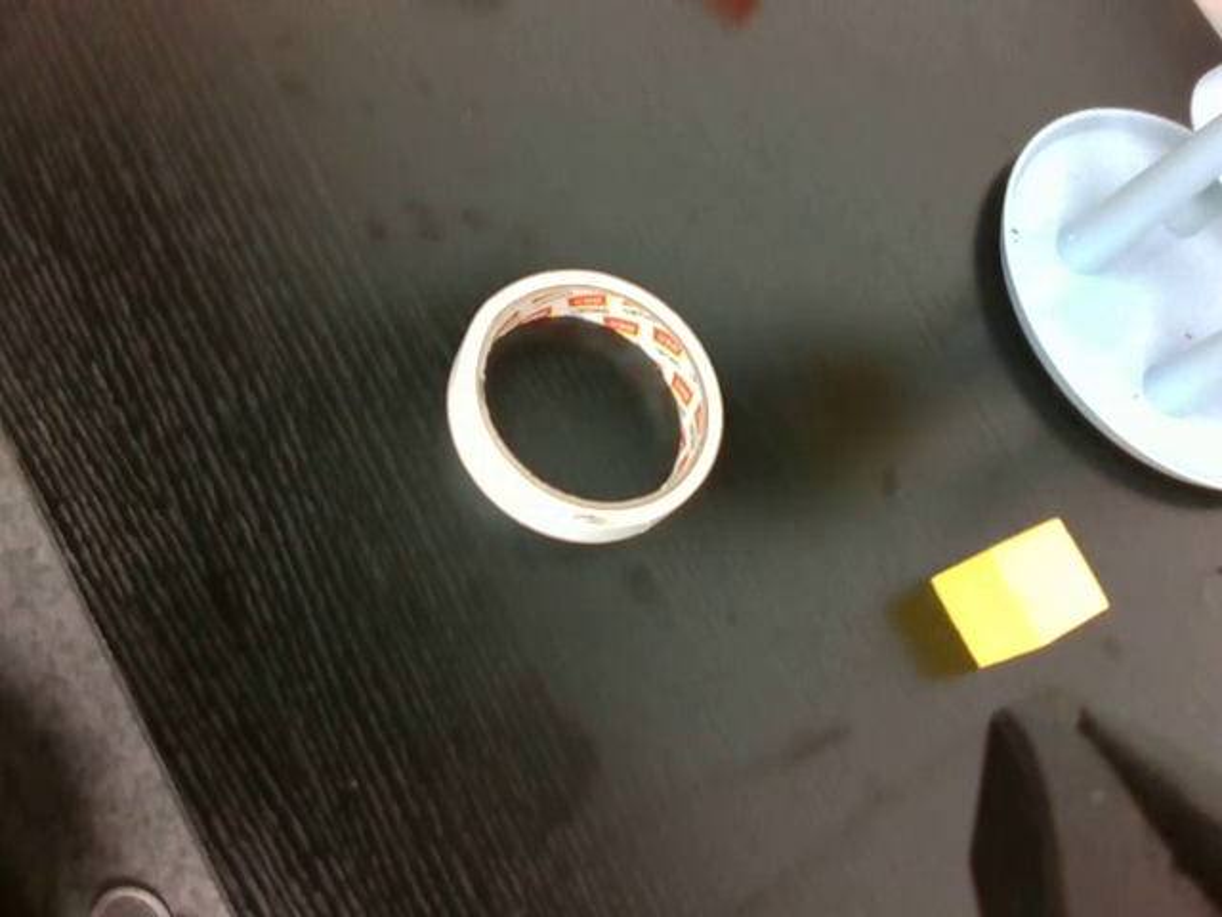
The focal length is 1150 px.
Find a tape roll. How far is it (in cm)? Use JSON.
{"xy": [596, 297], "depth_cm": 38.1}
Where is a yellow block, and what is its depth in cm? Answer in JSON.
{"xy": [1012, 600], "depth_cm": 37.4}
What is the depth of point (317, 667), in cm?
32.1
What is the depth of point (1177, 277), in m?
0.50
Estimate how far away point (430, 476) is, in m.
0.35
